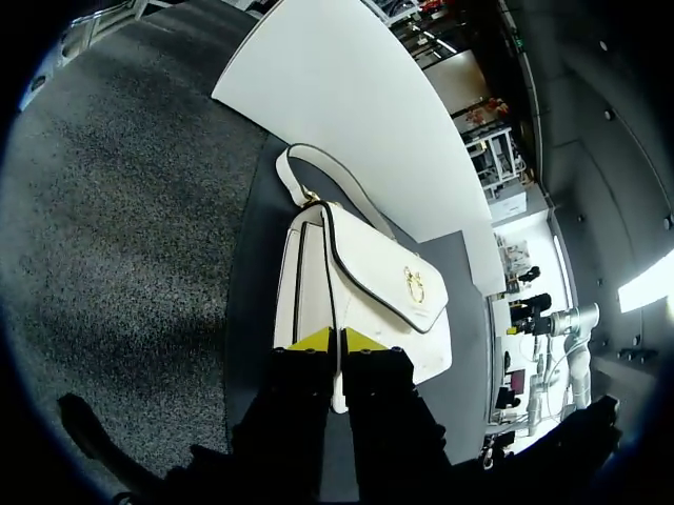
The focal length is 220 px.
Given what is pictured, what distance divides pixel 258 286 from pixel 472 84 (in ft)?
13.10

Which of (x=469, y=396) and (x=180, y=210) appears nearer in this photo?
(x=180, y=210)

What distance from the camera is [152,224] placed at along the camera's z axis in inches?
4.08

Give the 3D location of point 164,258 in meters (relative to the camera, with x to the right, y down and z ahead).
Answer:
(-0.105, 0.004, 0.107)

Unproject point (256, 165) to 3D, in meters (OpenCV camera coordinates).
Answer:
(-0.071, -0.076, 0.179)

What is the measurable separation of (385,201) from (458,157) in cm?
11.7

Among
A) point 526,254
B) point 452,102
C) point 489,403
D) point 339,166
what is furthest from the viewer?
point 526,254

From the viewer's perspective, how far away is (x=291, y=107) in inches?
6.82

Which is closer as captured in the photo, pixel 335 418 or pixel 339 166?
pixel 335 418

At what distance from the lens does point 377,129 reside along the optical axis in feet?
0.66

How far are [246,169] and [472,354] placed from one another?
2.551 ft

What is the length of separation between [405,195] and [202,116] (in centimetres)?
25.8

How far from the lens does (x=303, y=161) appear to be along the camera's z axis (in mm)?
225

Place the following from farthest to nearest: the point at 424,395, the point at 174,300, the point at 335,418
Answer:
1. the point at 424,395
2. the point at 335,418
3. the point at 174,300

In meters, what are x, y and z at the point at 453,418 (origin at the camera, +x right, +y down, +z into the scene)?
(0.273, 0.391, 0.357)

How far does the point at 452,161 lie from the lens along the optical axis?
0.23 meters

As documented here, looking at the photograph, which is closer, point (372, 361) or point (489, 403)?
point (372, 361)

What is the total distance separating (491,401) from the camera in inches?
32.73

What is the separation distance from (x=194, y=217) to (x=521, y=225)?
6.51 metres

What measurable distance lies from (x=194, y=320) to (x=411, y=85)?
25.2cm

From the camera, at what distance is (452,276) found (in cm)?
55.8

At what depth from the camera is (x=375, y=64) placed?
138 mm

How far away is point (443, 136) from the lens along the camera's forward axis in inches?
7.93
